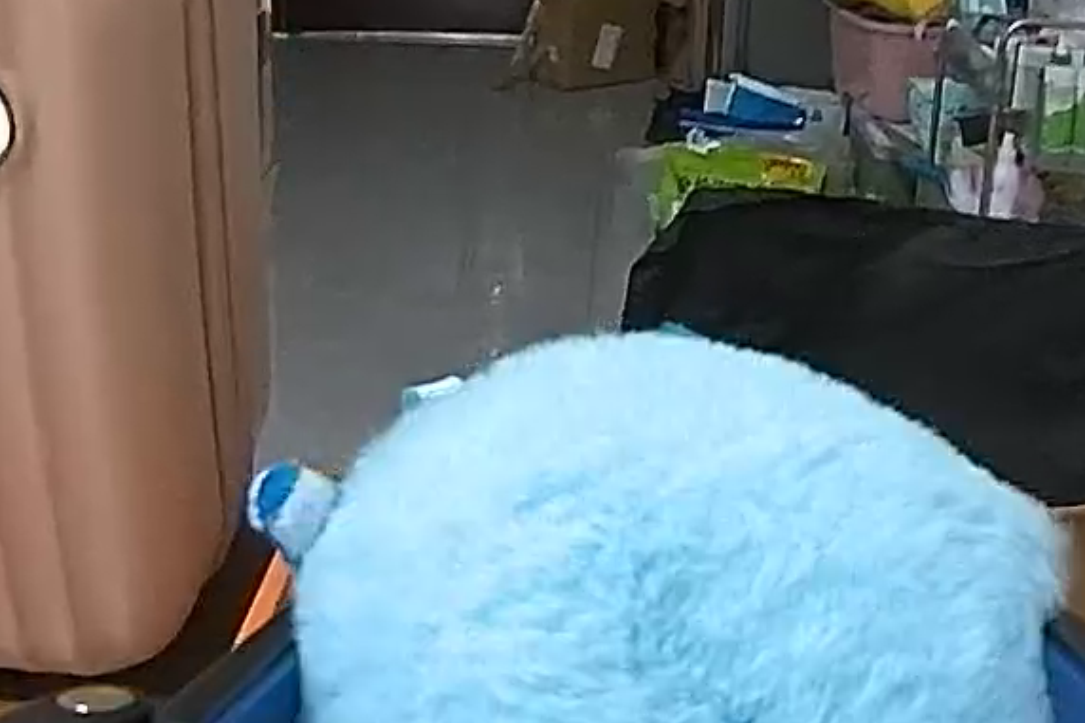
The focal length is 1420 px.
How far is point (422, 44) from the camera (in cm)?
459.0
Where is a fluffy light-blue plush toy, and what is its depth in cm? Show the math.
Location: (674, 687)
Endpoints: (302, 688), (1041, 666)
Size in pixels = sqrt((1041 - 302)**2 + (688 - 666)**2) = 739 px
True size ~ 7.0 cm
Depth = focal length * true size / size in pixels = 1420 * 7.0 / 739 = 13.5 cm
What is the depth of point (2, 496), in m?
0.345
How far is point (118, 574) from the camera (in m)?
0.357
